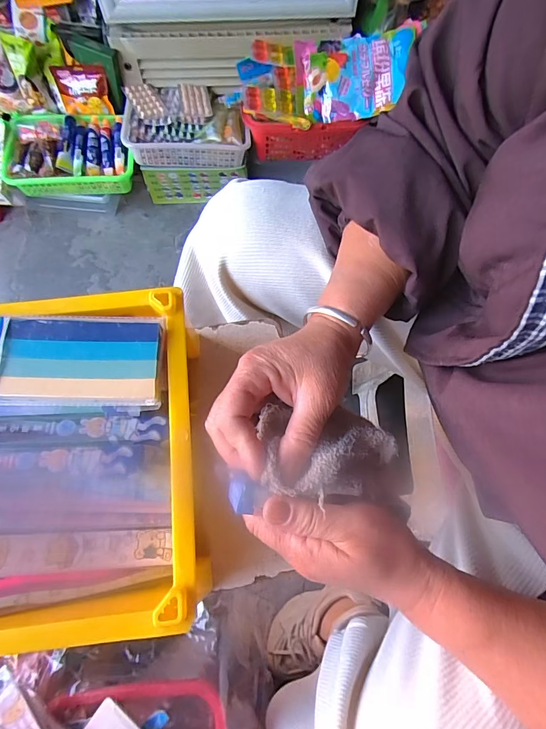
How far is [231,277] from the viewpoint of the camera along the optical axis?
14.88 inches

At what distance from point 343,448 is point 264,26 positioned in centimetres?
93.9

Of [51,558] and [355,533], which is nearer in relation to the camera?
[355,533]

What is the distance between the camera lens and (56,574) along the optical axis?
0.260 m

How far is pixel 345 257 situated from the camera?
0.309 meters

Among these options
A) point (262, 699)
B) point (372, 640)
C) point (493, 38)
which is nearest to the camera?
point (493, 38)

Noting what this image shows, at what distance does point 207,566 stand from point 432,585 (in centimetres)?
17.2

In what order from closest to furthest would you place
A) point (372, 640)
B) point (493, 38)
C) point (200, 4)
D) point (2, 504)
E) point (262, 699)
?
1. point (493, 38)
2. point (2, 504)
3. point (372, 640)
4. point (262, 699)
5. point (200, 4)

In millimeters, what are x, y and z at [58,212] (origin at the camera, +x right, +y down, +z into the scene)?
(-522, -370, 937)

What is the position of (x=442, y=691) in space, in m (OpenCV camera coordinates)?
(0.112, 0.215, 0.253)

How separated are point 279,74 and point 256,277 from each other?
676mm

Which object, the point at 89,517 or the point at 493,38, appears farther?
the point at 89,517

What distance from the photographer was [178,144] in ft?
2.622

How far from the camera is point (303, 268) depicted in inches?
14.07

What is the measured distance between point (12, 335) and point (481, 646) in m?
0.361

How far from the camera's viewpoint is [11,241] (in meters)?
0.910

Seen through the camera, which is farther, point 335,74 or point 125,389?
point 335,74

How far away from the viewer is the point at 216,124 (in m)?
0.830

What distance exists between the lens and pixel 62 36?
787 mm

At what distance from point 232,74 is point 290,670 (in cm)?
116.3

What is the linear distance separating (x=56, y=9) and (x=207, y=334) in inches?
35.25

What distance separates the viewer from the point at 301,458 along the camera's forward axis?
0.240 m

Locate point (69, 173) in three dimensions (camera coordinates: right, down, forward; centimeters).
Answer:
(-45.2, -42.3, 85.2)
